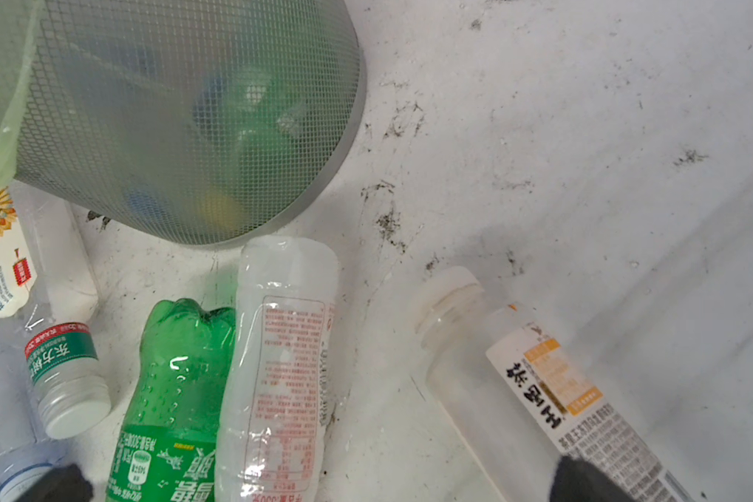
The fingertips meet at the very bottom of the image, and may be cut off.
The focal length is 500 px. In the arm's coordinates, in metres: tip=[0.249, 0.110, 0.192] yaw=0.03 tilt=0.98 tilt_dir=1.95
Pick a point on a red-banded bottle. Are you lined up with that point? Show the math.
Red-banded bottle: pixel (278, 404)
Where the gripper would land, going straight down: (484, 474)
Error right in the picture ≈ -0.083 m
Error up in the picture ≈ 0.028 m
Picture right, in the arm's axes = (cos(yaw), sin(yaw)) = (cos(0.03), sin(0.03)) = (1.000, 0.030)
Picture up, in the arm's axes = (-sin(yaw), cos(yaw)) = (-0.030, 1.000)
Move = error right * picture right + error up * picture up = -0.083 * (1.000, 0.030) + 0.028 * (-0.030, 1.000) = (-0.084, 0.026) m
Target = tip + move = (0.249, 0.110) + (-0.084, 0.026) = (0.165, 0.136) m
Distance to move = sqrt((-0.084)^2 + 0.026^2) = 0.088 m
Lined up (within 0.02 m)? 0.088 >= 0.02, so no
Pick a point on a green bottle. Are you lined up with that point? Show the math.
Green bottle: pixel (170, 437)
Where the gripper would land, going straight down: (484, 474)
Error right in the picture ≈ -0.146 m
Error up in the picture ≈ 0.013 m
Picture right, in the arm's axes = (cos(yaw), sin(yaw)) = (cos(0.03), sin(0.03)) = (1.000, 0.030)
Picture up, in the arm's axes = (-sin(yaw), cos(yaw)) = (-0.030, 1.000)
Move = error right * picture right + error up * picture up = -0.146 * (1.000, 0.030) + 0.013 * (-0.030, 1.000) = (-0.146, 0.009) m
Target = tip + move = (0.249, 0.110) + (-0.146, 0.009) = (0.103, 0.119) m
Distance to move = sqrt((-0.146)^2 + 0.009^2) = 0.146 m
Lined up (within 0.02 m)? 0.146 >= 0.02, so no
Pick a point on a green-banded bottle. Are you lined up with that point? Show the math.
Green-banded bottle: pixel (61, 358)
Where the gripper would land, going straight down: (484, 474)
Error right in the picture ≈ -0.248 m
Error up in the picture ≈ 0.058 m
Picture right, in the arm's axes = (cos(yaw), sin(yaw)) = (cos(0.03), sin(0.03)) = (1.000, 0.030)
Picture up, in the arm's axes = (-sin(yaw), cos(yaw)) = (-0.030, 1.000)
Move = error right * picture right + error up * picture up = -0.248 * (1.000, 0.030) + 0.058 * (-0.030, 1.000) = (-0.250, 0.051) m
Target = tip + move = (0.249, 0.110) + (-0.250, 0.051) = (-0.001, 0.161) m
Distance to move = sqrt((-0.250)^2 + 0.051^2) = 0.255 m
Lined up (within 0.02 m)? 0.255 >= 0.02, so no
